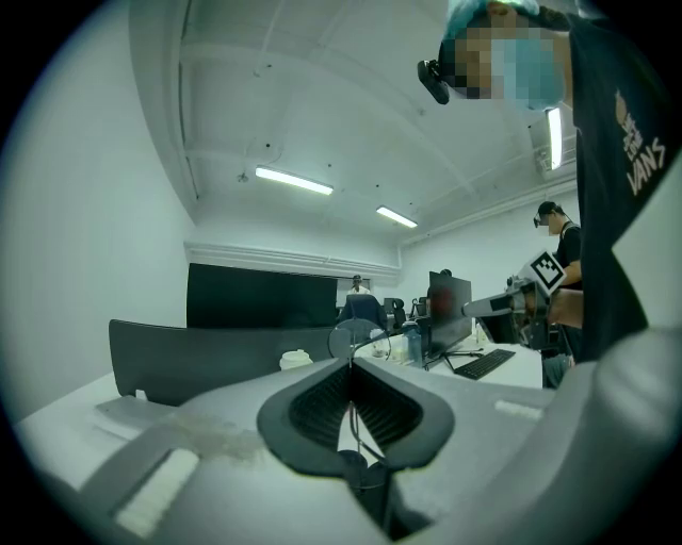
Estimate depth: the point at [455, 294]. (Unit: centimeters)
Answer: 74.6 centimeters
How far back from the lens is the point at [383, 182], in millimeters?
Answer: 2793 millimeters
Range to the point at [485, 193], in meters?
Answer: 2.469 meters
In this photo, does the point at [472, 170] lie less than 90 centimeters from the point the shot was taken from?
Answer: No
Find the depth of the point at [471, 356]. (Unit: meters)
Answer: 0.729 meters
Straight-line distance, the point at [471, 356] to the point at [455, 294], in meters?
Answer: 0.398 meters
